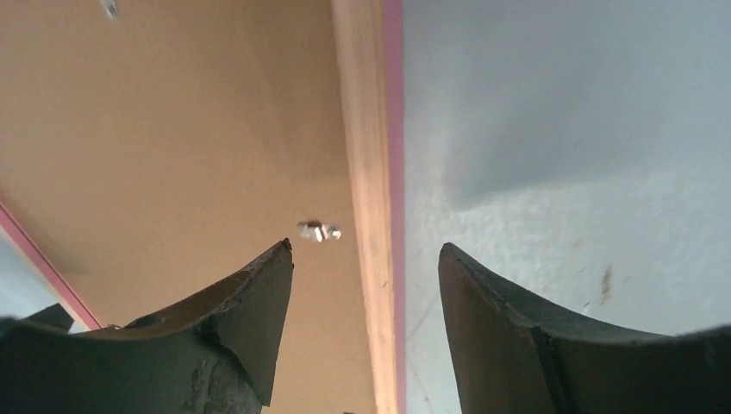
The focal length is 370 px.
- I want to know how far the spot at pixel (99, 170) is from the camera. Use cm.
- Around 22.0 cm
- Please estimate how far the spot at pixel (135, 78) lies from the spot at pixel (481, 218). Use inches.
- Around 6.6 in
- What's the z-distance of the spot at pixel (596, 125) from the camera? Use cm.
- Around 11.9 cm
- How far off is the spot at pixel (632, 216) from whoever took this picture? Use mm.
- Around 133 mm
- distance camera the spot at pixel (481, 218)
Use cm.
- Around 15.5 cm
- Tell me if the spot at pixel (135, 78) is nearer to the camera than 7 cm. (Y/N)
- N
